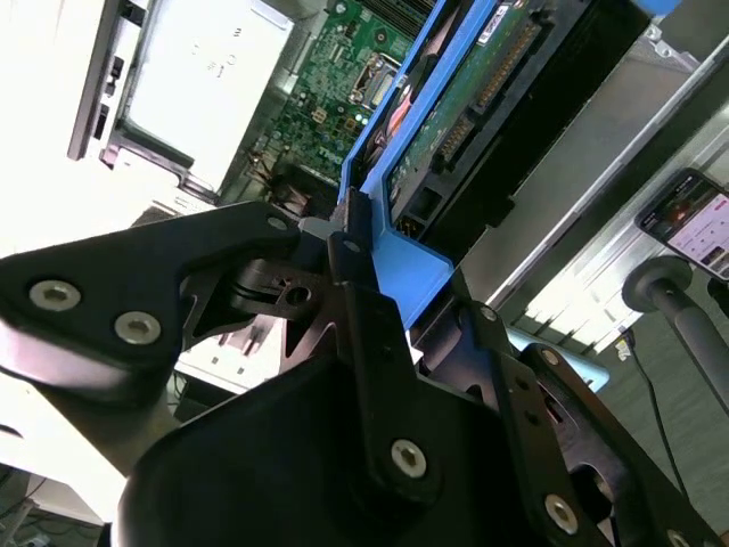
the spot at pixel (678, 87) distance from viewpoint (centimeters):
29.3
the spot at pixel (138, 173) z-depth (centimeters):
32.0
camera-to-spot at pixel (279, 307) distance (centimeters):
10.7
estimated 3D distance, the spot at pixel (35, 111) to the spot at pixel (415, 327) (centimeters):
51.8
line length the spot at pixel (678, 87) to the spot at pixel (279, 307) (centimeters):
32.0
